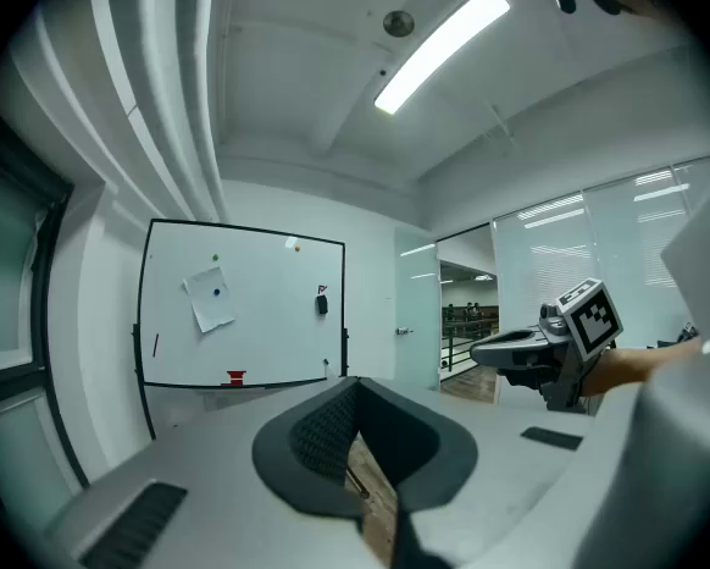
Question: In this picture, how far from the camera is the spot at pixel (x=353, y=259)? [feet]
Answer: 6.9 ft

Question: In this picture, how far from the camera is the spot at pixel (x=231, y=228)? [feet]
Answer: 3.0 ft

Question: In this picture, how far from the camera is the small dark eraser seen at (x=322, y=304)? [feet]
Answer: 3.7 ft

